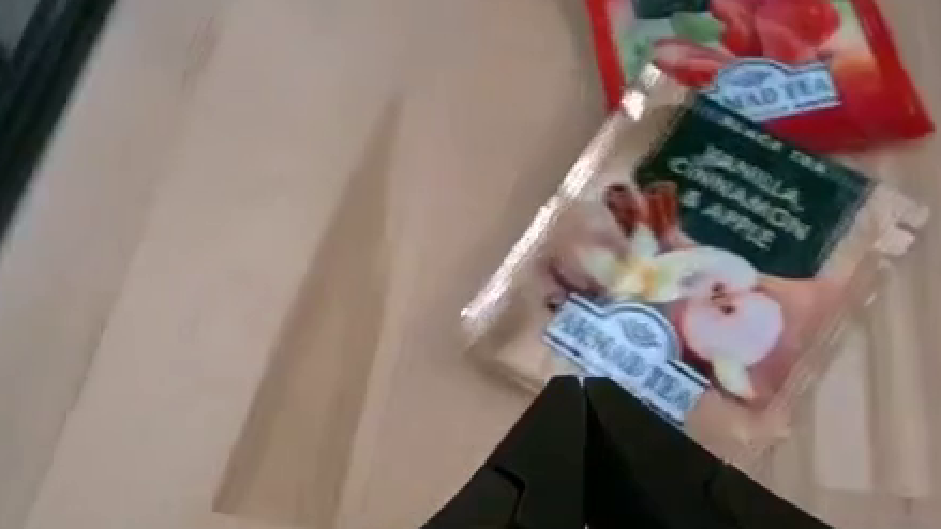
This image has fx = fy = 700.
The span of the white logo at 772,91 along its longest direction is 2.7 cm.
